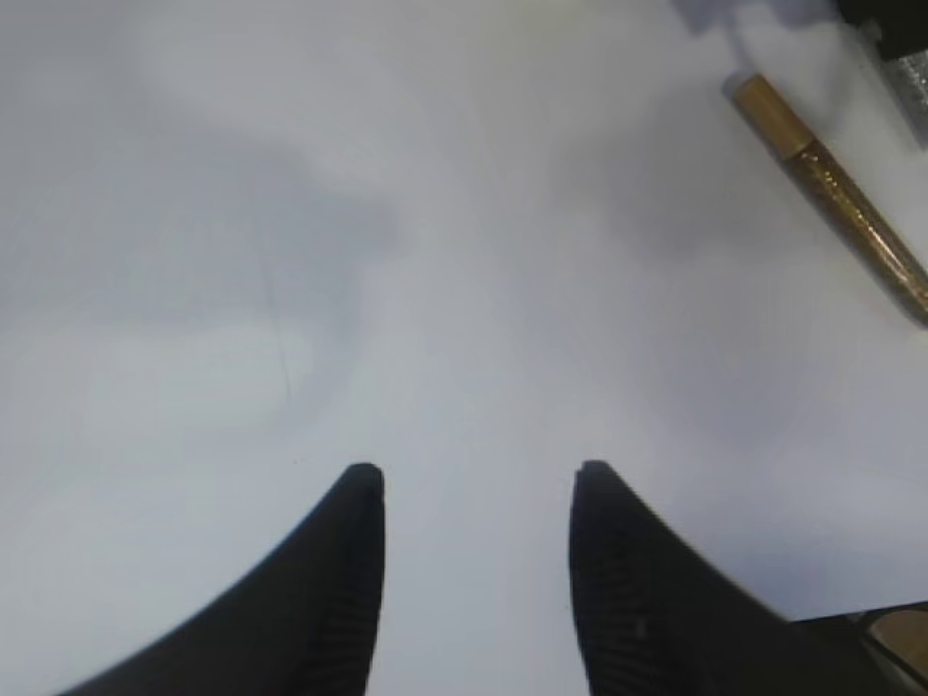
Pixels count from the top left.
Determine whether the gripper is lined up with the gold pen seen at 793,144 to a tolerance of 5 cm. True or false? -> false
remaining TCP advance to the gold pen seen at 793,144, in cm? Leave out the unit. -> 15.9
